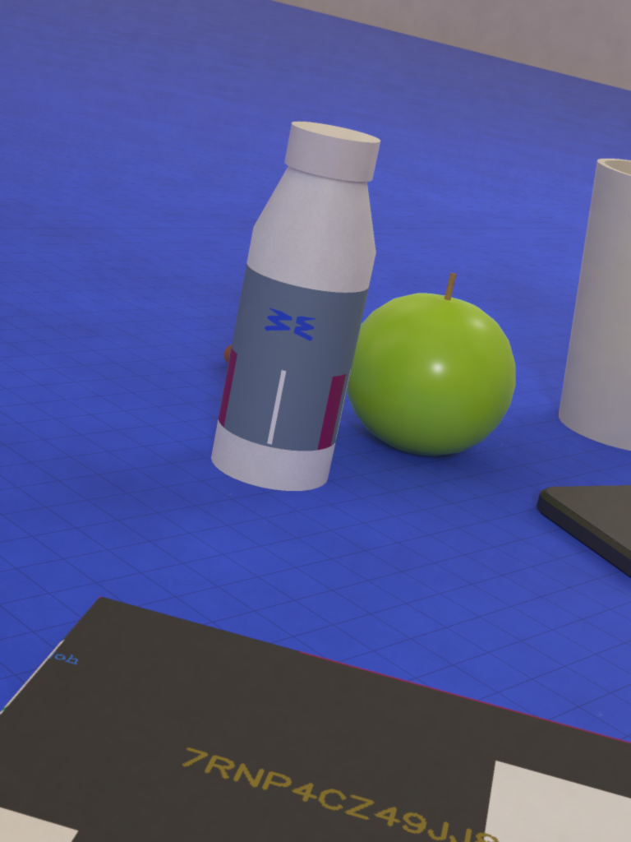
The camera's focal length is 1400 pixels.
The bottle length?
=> about 12.4 centimeters
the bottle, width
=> about 4.2 centimeters
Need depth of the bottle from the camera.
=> about 46.3 centimeters
